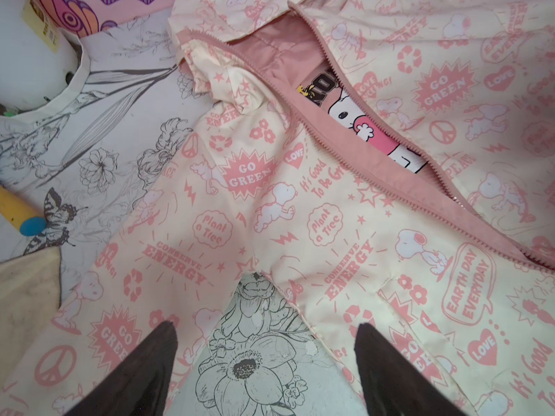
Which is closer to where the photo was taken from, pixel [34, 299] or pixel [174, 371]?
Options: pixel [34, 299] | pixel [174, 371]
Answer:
pixel [174, 371]
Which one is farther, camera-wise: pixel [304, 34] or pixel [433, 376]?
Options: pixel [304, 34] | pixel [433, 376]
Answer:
pixel [304, 34]
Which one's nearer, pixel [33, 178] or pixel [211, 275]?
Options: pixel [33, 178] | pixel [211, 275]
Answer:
pixel [211, 275]
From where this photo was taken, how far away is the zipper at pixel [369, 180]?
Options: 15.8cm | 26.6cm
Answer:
26.6cm
